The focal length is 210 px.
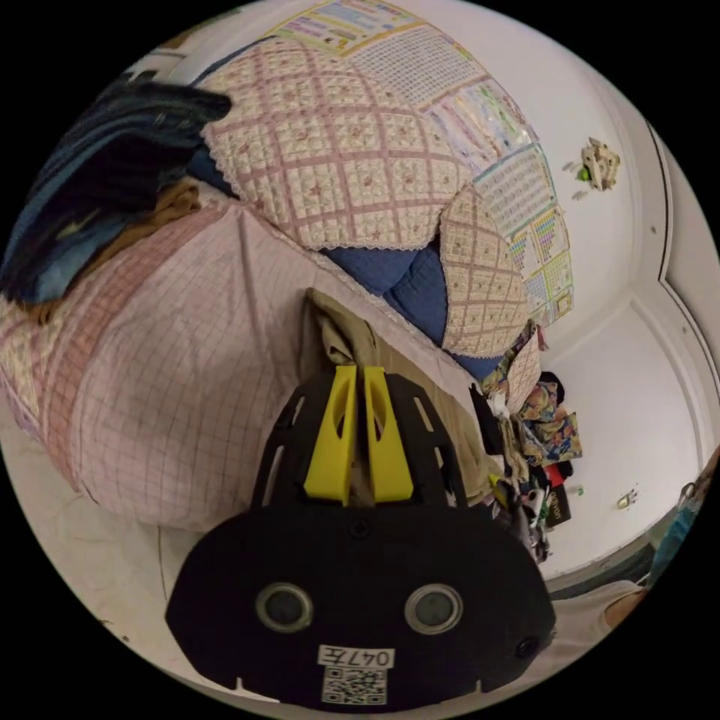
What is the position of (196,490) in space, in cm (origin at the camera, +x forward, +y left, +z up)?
(20.1, 22.0, -16.6)

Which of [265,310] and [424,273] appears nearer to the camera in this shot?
[265,310]

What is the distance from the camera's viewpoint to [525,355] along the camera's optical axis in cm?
184.5

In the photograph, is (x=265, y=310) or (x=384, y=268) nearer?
(x=265, y=310)

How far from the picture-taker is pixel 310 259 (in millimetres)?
737

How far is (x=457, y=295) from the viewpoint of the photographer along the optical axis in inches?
43.35

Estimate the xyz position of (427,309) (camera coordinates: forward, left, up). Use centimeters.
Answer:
(112.2, -36.8, 31.9)

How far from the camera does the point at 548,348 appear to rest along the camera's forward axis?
2.136m

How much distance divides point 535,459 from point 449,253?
1778mm

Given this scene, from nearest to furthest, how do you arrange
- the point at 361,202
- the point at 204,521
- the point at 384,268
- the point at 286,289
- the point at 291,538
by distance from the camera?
the point at 291,538, the point at 204,521, the point at 286,289, the point at 361,202, the point at 384,268

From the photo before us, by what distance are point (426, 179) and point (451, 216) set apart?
251mm

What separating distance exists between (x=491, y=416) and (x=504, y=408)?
0.638m

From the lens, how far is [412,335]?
109.5cm

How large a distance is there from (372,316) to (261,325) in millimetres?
521

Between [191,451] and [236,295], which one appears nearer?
[191,451]

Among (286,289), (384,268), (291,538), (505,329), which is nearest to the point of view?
(291,538)

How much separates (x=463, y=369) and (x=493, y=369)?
1.474 ft

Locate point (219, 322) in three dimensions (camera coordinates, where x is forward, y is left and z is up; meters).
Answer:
(0.354, 0.277, 0.085)

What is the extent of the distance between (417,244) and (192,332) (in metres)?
0.976

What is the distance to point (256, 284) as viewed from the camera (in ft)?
1.531

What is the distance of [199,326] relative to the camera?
0.318 m

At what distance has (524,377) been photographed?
207.1cm

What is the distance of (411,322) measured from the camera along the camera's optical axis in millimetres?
1197
